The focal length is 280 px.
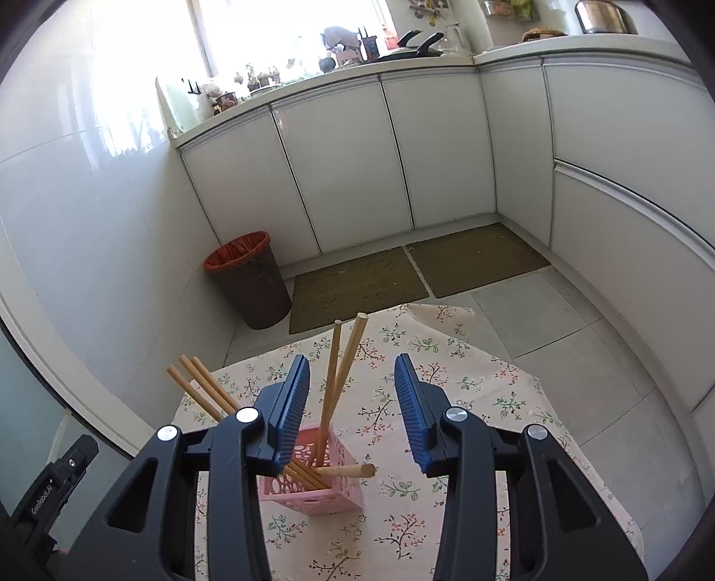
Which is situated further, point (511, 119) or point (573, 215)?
point (511, 119)

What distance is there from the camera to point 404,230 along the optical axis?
1126 mm

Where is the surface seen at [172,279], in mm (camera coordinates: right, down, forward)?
(-555, -48, 717)

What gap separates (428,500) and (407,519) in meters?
0.03

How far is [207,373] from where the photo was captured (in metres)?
0.23

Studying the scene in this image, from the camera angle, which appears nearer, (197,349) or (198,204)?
(197,349)

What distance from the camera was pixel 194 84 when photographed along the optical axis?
2.959ft

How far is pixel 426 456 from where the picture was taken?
0.07 m

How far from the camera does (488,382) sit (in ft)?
1.08

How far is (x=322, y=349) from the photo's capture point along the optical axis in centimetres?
44.5

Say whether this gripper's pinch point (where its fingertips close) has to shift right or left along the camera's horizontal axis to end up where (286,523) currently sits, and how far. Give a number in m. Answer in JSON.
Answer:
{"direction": "left", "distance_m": 0.080}

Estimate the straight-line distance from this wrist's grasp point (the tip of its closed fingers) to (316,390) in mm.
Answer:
286

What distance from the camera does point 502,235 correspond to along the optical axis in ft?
3.46

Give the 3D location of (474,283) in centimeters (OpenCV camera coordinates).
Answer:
(41.9, -4.1, 88.3)

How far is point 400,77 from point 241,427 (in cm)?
108.0

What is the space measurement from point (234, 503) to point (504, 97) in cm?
111.6

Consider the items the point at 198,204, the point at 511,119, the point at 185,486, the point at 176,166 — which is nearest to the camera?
the point at 185,486

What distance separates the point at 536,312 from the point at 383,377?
0.61 m

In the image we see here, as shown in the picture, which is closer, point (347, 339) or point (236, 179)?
point (347, 339)

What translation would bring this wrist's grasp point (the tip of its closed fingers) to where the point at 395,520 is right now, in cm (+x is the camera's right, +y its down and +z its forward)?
(4.5, 20.6, 9.1)

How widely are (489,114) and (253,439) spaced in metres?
1.20

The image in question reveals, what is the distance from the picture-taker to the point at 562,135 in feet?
1.63

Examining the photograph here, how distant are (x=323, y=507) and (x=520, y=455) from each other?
0.805 feet

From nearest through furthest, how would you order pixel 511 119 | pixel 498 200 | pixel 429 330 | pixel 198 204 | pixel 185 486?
pixel 185 486 → pixel 429 330 → pixel 511 119 → pixel 198 204 → pixel 498 200

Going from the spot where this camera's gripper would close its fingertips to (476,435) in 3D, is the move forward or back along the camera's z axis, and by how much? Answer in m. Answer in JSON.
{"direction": "back", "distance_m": 0.062}

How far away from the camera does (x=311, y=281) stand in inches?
45.52

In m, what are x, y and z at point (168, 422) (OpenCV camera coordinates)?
(-0.471, 0.327, 0.534)
